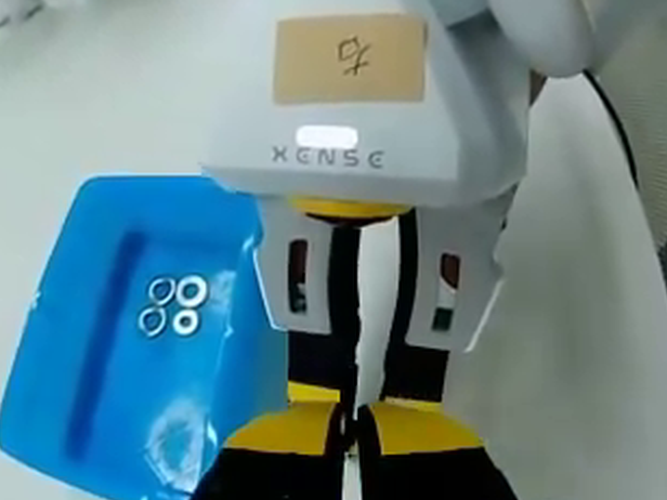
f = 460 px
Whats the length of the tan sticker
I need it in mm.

25

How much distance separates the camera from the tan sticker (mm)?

73

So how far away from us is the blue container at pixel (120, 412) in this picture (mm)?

207

